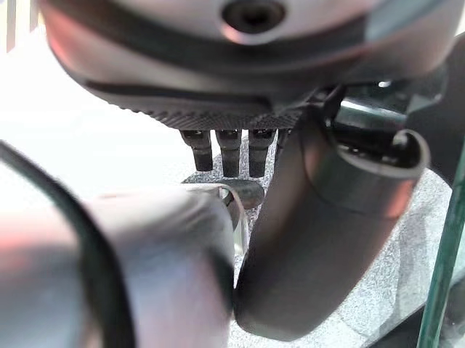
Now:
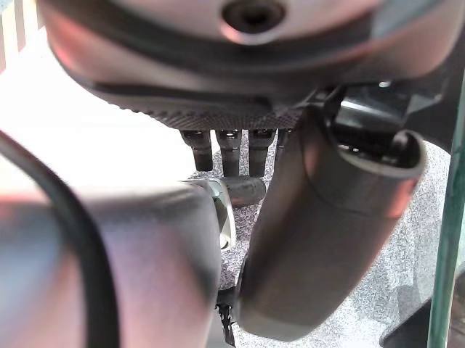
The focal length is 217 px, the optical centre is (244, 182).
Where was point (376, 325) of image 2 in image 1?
[357, 337]
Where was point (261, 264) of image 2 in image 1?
on the gripper
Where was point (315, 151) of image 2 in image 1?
on the gripper
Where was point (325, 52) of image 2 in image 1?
on the gripper
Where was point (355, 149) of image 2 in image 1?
on the gripper
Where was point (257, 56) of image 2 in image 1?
on the gripper
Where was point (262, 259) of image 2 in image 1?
on the gripper
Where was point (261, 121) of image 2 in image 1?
on the gripper
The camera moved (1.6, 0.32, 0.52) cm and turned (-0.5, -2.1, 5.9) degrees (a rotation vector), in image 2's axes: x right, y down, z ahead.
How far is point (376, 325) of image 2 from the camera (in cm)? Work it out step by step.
Same point in image 1: (357, 337)
Lens distortion: small
Without the rotation = (357, 337) rotated by (0.5, 2.1, -5.9) degrees = (382, 324)
Shift in x = 382 - 376 = 6 px, too small to triangulate
Depth by eye ≈ 59.3 cm
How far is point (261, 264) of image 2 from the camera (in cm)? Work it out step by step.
Same point in image 1: it moves with the camera, so can't triangulate
Depth by eye ≈ 8.3 cm
